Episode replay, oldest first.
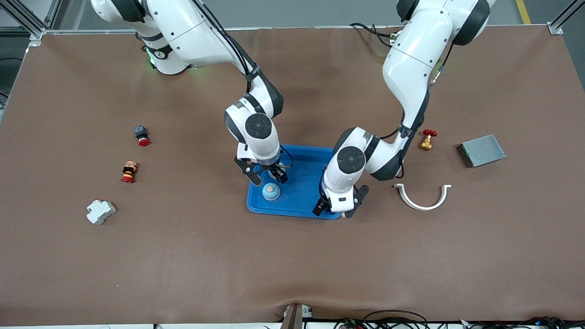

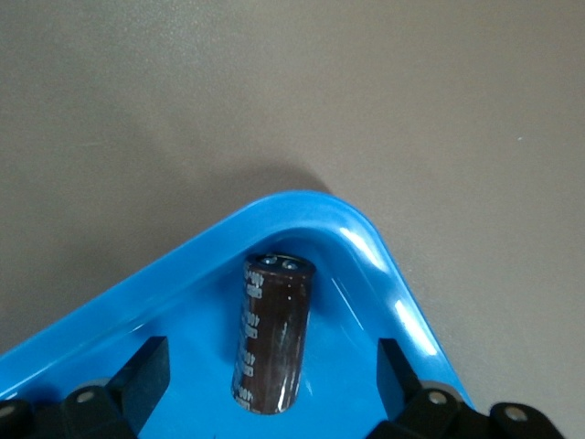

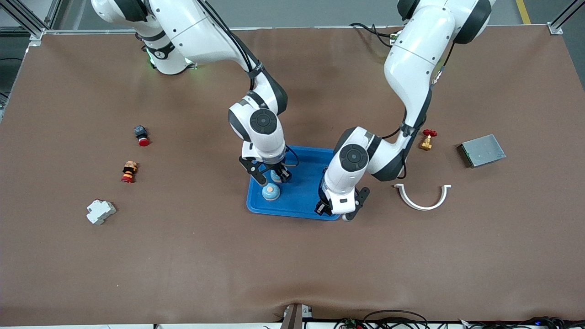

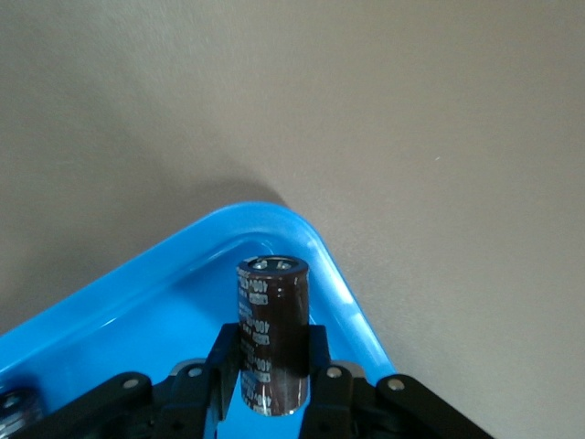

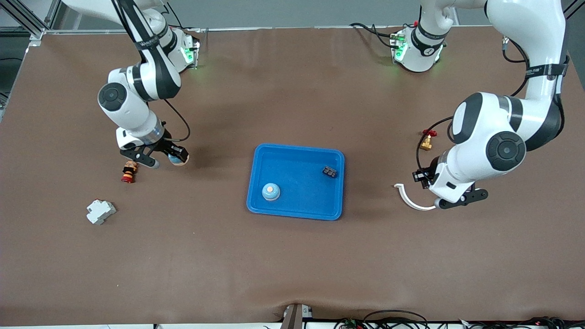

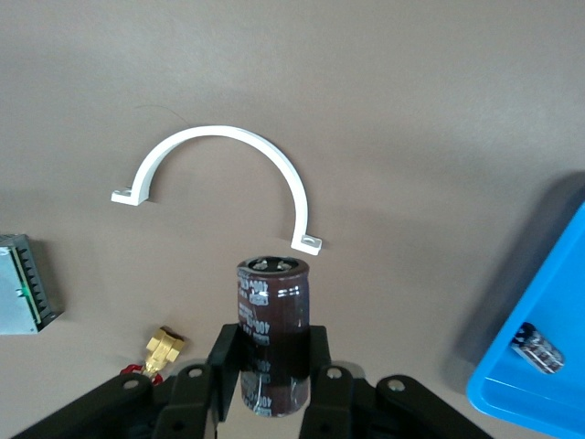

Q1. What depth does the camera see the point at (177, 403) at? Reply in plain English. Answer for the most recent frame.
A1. The point at (177, 403) has a depth from the camera of 98 millimeters.

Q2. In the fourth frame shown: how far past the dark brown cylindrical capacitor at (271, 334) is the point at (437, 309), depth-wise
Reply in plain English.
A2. The depth of the point at (437, 309) exceeds that of the dark brown cylindrical capacitor at (271, 334) by 78 millimeters.

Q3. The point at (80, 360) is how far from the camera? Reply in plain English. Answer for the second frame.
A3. The depth of the point at (80, 360) is 156 millimeters.

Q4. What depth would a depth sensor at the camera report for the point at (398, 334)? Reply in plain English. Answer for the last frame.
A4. The scene depth at the point at (398, 334) is 378 millimeters.

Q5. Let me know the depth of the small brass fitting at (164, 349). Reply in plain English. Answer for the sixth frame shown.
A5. Along the camera's viewing axis, the small brass fitting at (164, 349) is 378 millimeters out.

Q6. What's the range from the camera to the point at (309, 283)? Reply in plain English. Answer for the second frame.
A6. The point at (309, 283) appears at a camera distance of 135 millimeters.

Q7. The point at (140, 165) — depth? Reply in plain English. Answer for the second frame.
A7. The camera's distance to the point at (140, 165) comes out to 147 millimeters.

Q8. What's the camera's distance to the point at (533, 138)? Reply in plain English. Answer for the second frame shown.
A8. The z-distance from the camera to the point at (533, 138) is 163 millimeters.

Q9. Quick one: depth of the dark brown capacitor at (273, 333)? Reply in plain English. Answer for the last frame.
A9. The dark brown capacitor at (273, 333) is at a depth of 135 millimeters.

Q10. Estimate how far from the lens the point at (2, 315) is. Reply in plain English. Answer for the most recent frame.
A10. The range from the camera to the point at (2, 315) is 356 millimeters.

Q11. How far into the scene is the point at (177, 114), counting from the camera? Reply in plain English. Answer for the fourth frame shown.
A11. The distance between the lens and the point at (177, 114) is 167 millimeters.

